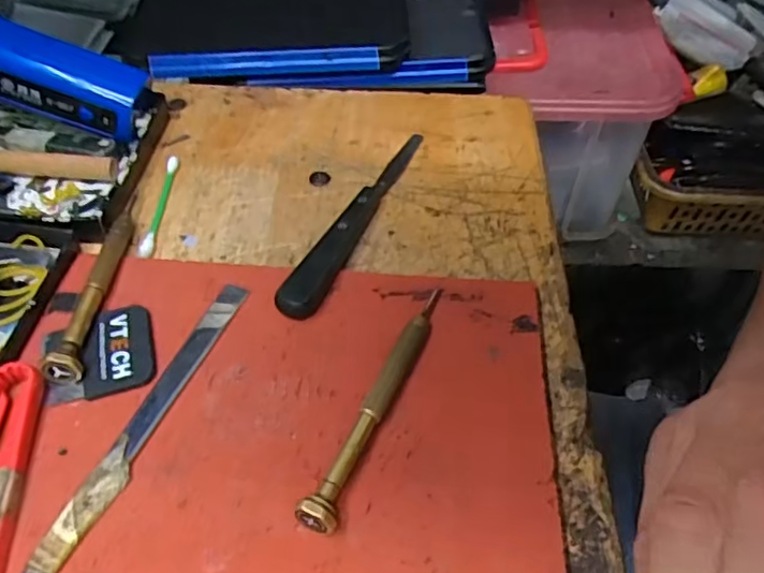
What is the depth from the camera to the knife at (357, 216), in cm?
29.9
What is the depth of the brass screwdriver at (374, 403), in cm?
23.4
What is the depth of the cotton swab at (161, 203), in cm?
30.5
